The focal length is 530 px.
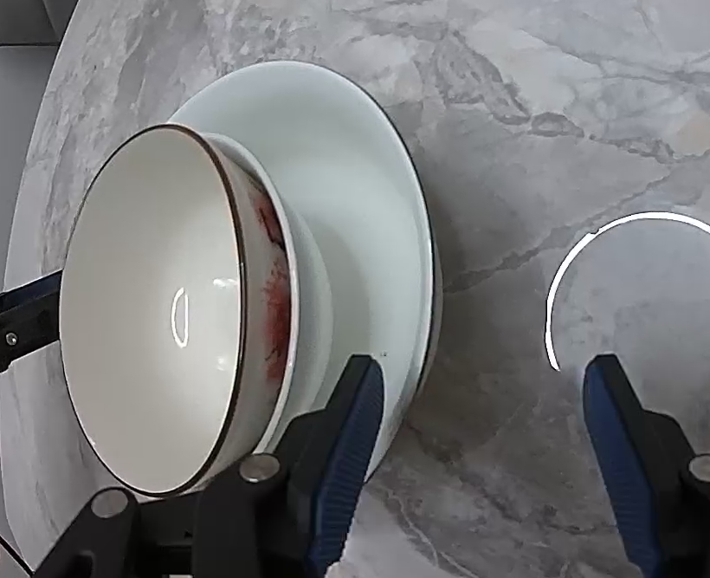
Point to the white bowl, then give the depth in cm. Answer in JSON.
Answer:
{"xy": [175, 308], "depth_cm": 18.2}

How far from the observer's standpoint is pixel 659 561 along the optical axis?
0.062 metres

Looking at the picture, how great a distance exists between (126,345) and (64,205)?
261 millimetres

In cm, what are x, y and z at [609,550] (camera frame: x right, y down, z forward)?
(7.9, 9.1, 14.9)

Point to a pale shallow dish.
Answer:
(348, 187)

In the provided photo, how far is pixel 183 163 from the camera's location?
161 millimetres

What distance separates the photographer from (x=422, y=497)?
0.188m

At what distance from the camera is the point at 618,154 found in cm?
15.9

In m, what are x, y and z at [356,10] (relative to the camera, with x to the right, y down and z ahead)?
(-0.004, -0.131, 0.231)

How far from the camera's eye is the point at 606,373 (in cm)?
10.0

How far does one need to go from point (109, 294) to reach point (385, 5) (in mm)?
171

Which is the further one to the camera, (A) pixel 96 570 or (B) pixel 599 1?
(B) pixel 599 1

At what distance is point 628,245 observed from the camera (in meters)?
0.156

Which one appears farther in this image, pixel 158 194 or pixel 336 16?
pixel 336 16

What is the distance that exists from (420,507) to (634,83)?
0.174 m

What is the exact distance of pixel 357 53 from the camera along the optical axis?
0.226 metres

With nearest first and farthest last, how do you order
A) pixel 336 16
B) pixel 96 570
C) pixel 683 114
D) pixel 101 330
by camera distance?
pixel 96 570 → pixel 683 114 → pixel 101 330 → pixel 336 16

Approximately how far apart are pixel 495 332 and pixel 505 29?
11.8 centimetres

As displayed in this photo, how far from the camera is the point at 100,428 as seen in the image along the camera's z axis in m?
0.170
